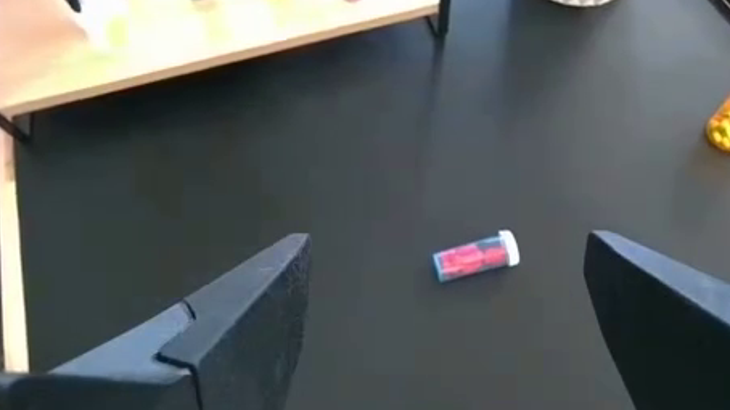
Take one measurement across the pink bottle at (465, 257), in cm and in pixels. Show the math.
Real span: about 6.5 cm
Edges: (433, 265), (516, 246)
Span in pixels = sqrt((516 - 433)^2 + (265 - 246)^2) = 85 px
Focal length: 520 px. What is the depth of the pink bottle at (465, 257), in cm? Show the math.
Depth = focal length * real span / span in pixels = 520 * 6.5 / 85 = 39.8 cm
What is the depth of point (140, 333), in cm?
6.6
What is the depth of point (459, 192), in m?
0.44
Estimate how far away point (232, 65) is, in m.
0.51
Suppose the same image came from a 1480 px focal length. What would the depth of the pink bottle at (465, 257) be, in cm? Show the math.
Depth = focal length * real span / span in pixels = 1480 * 6.5 / 85 = 113.2 cm
